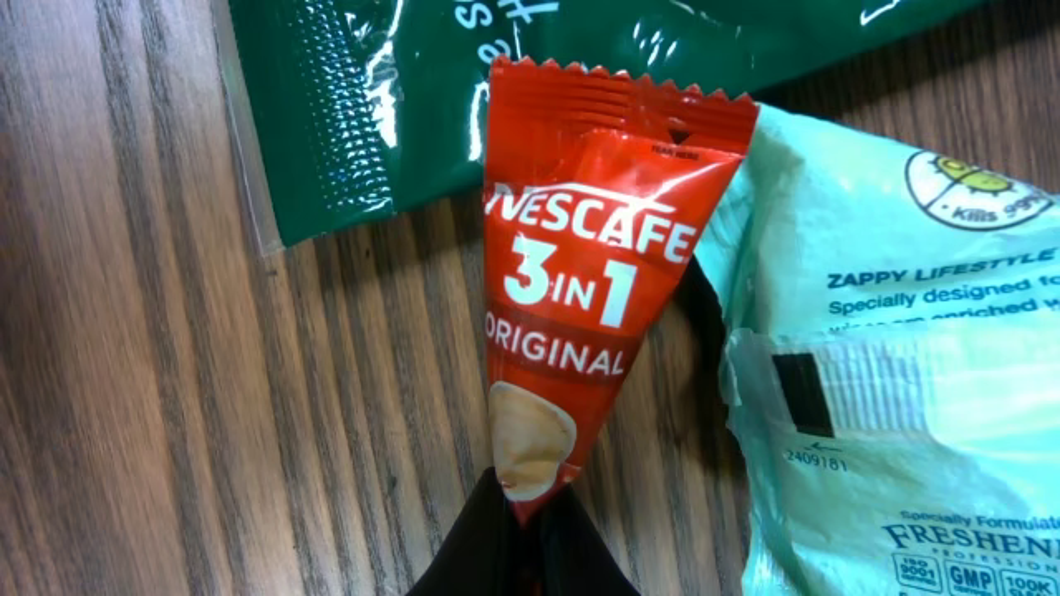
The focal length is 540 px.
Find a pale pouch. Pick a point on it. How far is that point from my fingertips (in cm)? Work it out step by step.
Where the fingertips would meet: at (523, 493), depth ≈ 9.5 cm
Pale pouch: at (867, 232), depth ≈ 6.2 cm
Forward = object depth - fingertip depth = 6.2 - 9.5 = -3.3 cm
Right of the fingertips ≈ 4.0 cm
Down from the fingertips ≈ -4.2 cm
Straight-line distance = √(forward² + right² + down²) = √((-3.3)² + 4.0² + (-4.2)²) = 6.7 cm
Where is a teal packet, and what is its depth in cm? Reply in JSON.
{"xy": [355, 73], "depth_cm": 8.1}
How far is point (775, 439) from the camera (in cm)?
7.4
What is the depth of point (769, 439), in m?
0.076
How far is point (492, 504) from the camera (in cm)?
7.6
